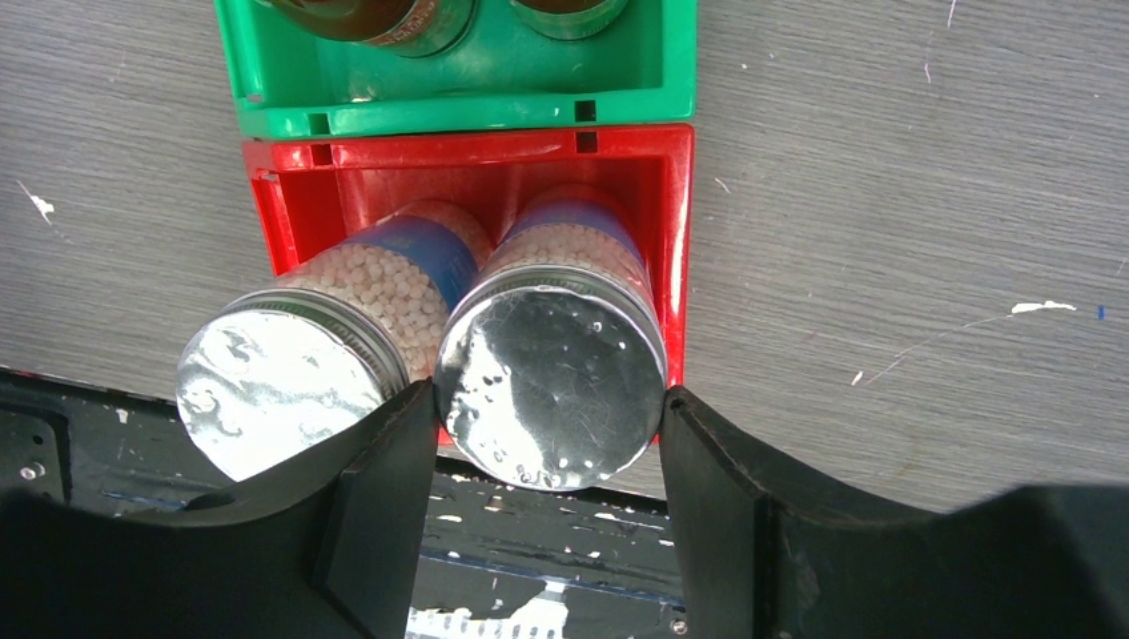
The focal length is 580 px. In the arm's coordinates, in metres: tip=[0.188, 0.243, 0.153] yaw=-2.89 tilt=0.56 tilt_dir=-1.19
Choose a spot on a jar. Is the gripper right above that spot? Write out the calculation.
Jar: at (550, 366)
Spot straight below the gripper: (545, 396)
Error right in the image ≈ 0.003 m
Error up in the image ≈ 0.014 m
Image right, in the arm's axes = (cos(yaw), sin(yaw)) = (cos(-2.89), sin(-2.89)) = (-0.969, -0.249)
Image up, in the arm's axes = (-sin(yaw), cos(yaw)) = (0.249, -0.969)
Move = error right * image right + error up * image up = 0.003 * (-0.969, -0.249) + 0.014 * (0.249, -0.969) = (0.001, -0.014) m
New position = tip + move = (0.188, 0.243) + (0.001, -0.014) = (0.189, 0.229) m
Length of the move = sqrt(0.001^2 + (-0.014)^2) = 0.014 m
Lined up (within 0.02 m)? 0.014 < 0.02, so yes
